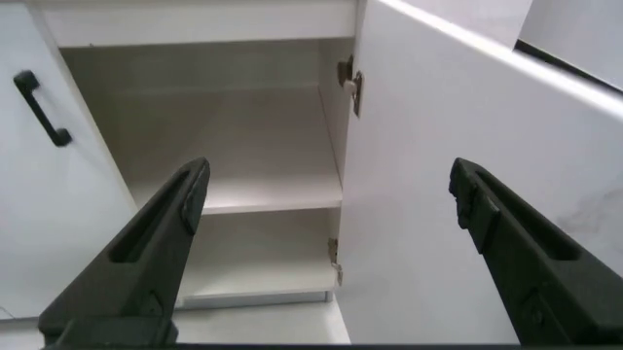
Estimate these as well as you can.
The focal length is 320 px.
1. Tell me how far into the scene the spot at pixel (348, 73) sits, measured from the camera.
It's about 42.6 cm away.
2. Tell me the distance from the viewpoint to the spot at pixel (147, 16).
I'd estimate 33.5 cm.
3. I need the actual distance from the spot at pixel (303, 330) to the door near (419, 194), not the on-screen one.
Close to 62.4 cm.
